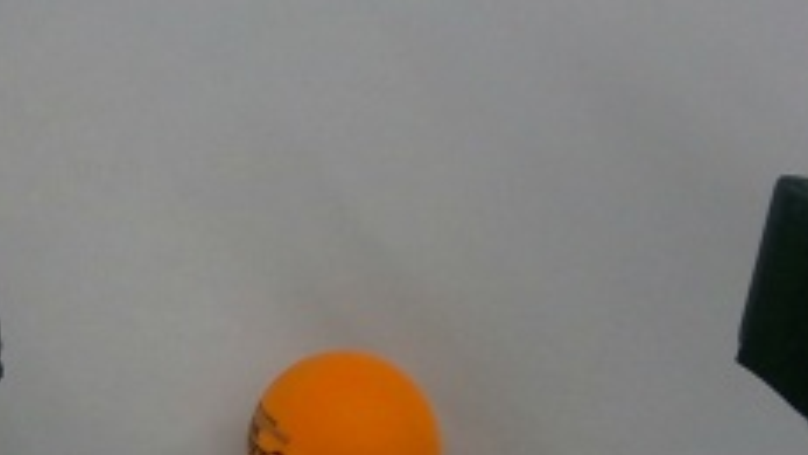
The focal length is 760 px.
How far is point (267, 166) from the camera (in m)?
0.210
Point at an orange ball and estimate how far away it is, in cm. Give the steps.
Position in the image: (348, 449)
Endpoints: (250, 449), (442, 449)
Size in the image = 442 - 250 = 192 px
Real size ≈ 3.9 cm
Depth = focal length × real size / size in the image = 760 × 3.9 / 192 = 15.4 cm
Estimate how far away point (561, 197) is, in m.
0.207
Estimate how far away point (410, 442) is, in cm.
14.8
